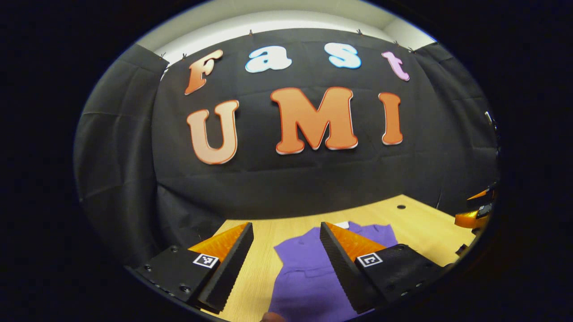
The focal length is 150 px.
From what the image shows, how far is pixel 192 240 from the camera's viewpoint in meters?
0.68

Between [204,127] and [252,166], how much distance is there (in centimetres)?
36.1

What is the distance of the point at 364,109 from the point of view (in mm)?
557

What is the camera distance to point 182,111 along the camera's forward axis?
0.64 m

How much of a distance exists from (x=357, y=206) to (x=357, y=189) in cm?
14.0

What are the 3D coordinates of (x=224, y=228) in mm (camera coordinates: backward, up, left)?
(-688, -420, 354)

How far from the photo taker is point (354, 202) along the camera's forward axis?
70.6cm

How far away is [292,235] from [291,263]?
0.691 feet

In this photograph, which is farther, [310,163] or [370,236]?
[310,163]

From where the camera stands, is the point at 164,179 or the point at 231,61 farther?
the point at 164,179

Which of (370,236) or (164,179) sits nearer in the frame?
(370,236)

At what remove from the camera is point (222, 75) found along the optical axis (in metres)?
0.61

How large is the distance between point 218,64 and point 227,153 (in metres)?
0.65

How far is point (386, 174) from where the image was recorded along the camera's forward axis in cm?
63.9

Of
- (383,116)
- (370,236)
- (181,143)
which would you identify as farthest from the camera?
(181,143)

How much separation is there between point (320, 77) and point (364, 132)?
36.7cm

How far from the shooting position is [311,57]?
0.55 m

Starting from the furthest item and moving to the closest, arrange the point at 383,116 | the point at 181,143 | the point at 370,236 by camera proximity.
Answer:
the point at 181,143, the point at 383,116, the point at 370,236

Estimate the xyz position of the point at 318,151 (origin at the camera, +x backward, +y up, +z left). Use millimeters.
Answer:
(-638, 61, -146)

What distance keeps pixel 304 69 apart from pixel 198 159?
2.549ft

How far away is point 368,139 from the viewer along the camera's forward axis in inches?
23.36

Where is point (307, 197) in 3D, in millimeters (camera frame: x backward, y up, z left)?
(-700, -194, -110)

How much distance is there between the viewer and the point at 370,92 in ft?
1.77
